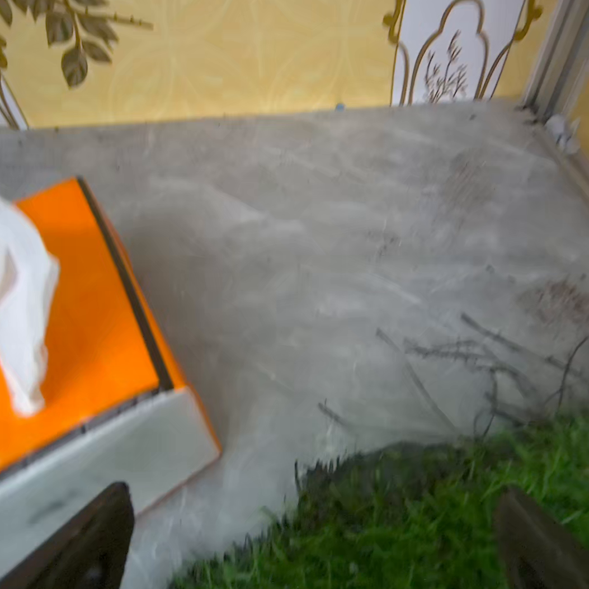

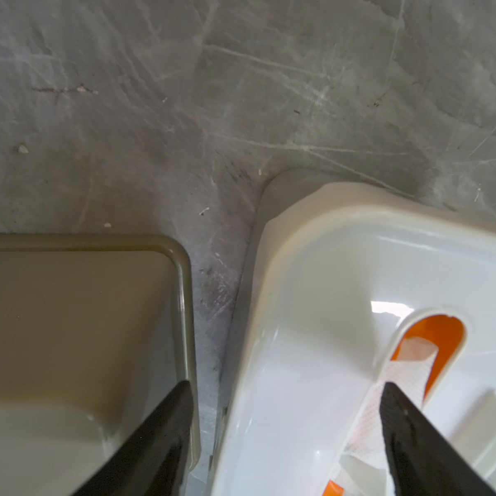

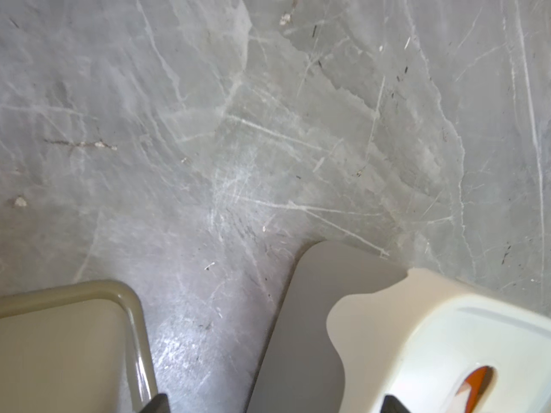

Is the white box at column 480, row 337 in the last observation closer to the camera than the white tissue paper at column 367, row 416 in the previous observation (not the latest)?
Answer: no
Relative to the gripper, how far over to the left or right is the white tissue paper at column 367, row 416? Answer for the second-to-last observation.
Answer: right by 3.6 centimeters
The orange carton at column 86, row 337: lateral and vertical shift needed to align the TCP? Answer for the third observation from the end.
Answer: left by 8.8 centimeters / up by 0.5 centimeters
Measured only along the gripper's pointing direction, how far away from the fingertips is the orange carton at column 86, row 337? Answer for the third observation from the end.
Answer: roughly 6.1 centimeters
